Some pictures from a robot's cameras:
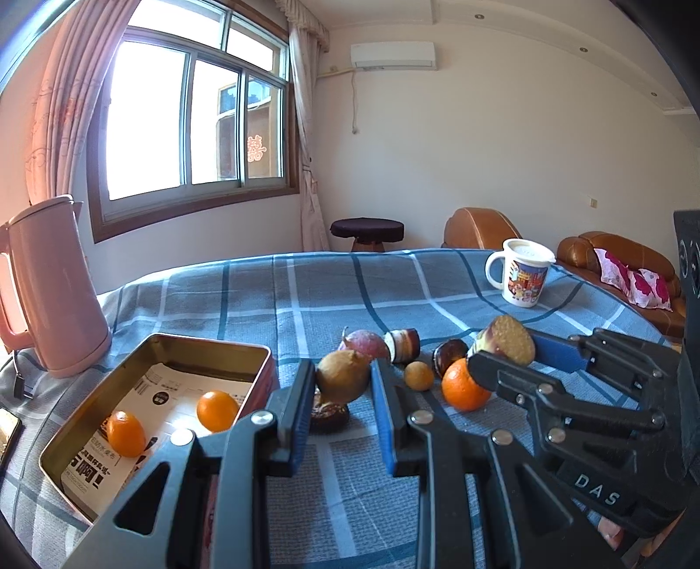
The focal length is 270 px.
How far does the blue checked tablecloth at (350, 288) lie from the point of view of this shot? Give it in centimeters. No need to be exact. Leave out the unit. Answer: 41
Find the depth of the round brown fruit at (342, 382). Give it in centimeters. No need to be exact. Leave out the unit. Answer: 11
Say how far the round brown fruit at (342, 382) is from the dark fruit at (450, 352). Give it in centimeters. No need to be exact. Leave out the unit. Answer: 17
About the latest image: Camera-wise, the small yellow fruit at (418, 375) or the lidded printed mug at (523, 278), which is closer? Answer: small yellow fruit
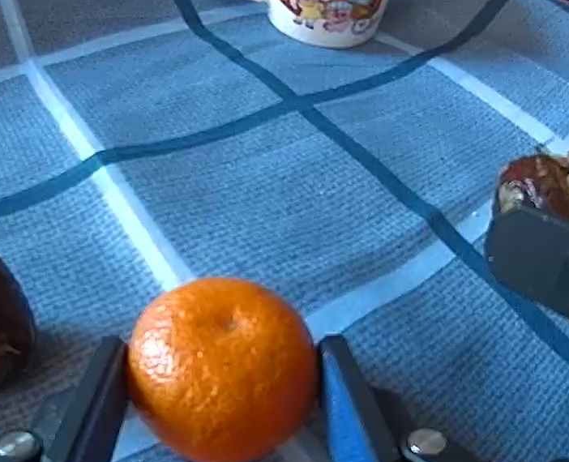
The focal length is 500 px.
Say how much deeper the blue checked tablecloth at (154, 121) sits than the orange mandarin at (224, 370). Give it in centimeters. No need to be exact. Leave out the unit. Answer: 11
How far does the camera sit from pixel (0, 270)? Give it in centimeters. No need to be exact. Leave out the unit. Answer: 12
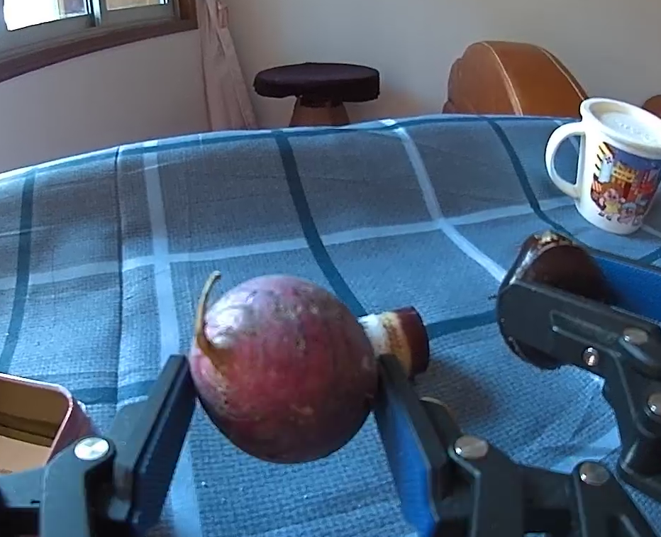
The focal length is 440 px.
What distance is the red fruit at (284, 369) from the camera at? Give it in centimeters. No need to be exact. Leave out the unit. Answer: 9
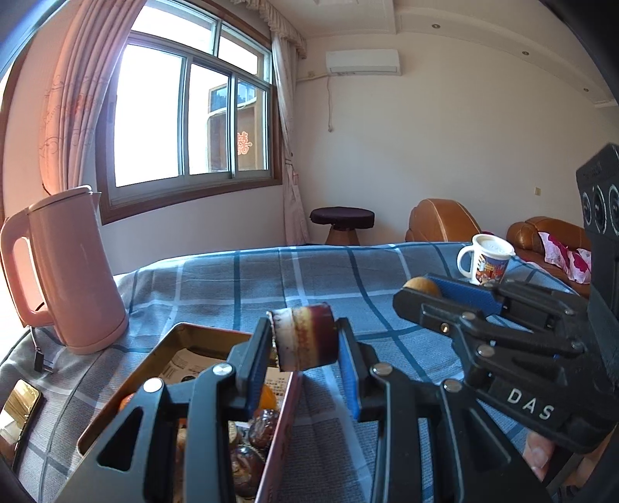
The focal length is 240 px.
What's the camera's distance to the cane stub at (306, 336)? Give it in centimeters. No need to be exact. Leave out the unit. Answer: 10
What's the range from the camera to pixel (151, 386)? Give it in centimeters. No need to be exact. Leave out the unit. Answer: 6
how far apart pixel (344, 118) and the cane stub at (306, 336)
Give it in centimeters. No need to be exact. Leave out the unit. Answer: 264
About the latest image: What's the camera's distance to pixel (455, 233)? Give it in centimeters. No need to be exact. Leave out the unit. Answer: 112
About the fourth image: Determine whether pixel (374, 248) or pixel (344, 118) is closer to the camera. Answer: pixel (374, 248)
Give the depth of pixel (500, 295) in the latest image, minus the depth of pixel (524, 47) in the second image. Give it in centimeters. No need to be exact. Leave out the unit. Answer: -17
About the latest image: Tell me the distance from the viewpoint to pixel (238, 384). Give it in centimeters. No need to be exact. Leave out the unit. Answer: 7
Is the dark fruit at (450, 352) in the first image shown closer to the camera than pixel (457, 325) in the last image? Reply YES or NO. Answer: NO
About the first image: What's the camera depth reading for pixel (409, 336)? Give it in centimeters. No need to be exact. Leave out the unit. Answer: 27
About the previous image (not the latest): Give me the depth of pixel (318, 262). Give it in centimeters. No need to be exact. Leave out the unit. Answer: 28
